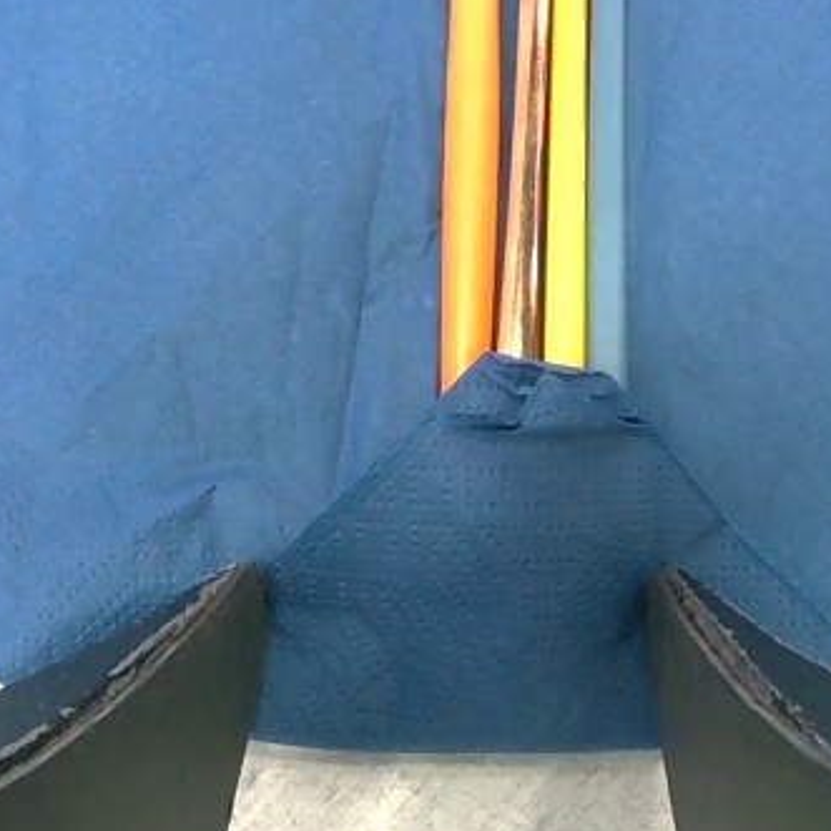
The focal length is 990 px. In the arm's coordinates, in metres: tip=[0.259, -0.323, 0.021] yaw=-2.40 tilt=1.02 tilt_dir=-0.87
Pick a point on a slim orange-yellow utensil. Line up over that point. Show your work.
Slim orange-yellow utensil: at (473, 146)
Where the gripper would land: (458, 586)
Error right in the picture ≈ 0.001 m
Error up in the picture ≈ 0.068 m
Picture right, in the arm's axes = (cos(yaw), sin(yaw)) = (cos(-2.40), sin(-2.40)) = (-0.737, -0.675)
Picture up, in the arm's axes = (-sin(yaw), cos(yaw)) = (0.675, -0.737)
Move = error right × picture right + error up × picture up = 0.001 × (-0.737, -0.675) + 0.068 × (0.675, -0.737) = (0.045, -0.051) m
New position = tip + move = (0.259, -0.323) + (0.045, -0.051) = (0.304, -0.374) m
Length of the move = √(0.045² + (-0.051)²) = 0.068 m
Lined up already (within 0.02 m)? 0.068 ≥ 0.02, so no
